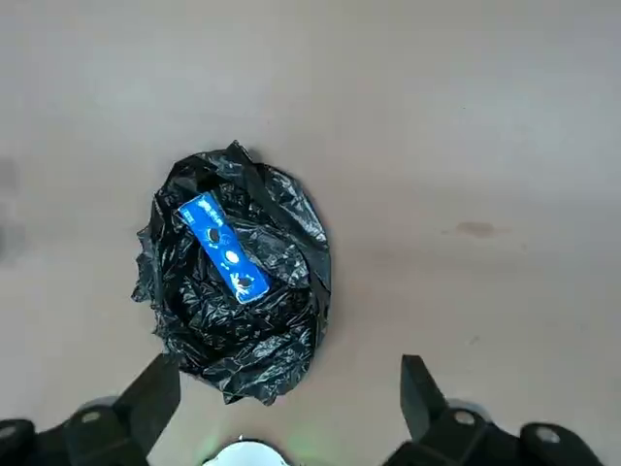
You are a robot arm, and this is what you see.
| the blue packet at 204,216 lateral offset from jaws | 15.7 cm left |
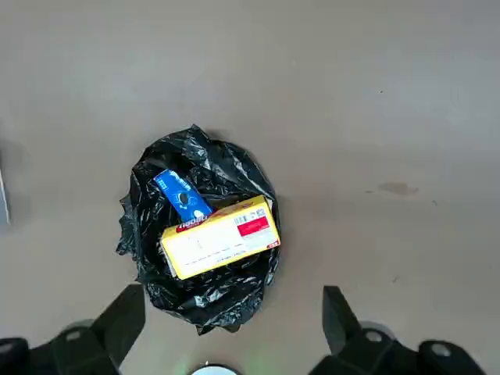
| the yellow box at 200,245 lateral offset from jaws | 9.0 cm left |
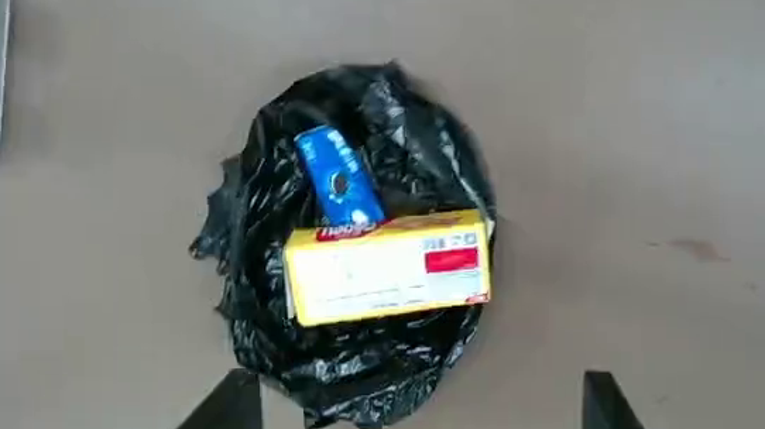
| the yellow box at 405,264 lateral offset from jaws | 4.7 cm left |
